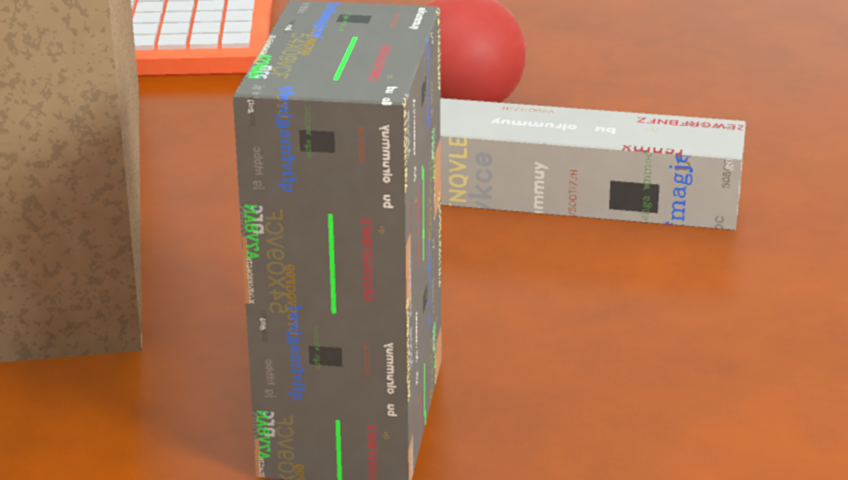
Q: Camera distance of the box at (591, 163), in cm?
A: Approximately 89.7 cm.
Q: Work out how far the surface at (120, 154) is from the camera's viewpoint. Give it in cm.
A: I'd say 75.7 cm.
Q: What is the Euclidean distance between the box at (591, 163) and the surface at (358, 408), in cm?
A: The distance is about 25.2 cm.
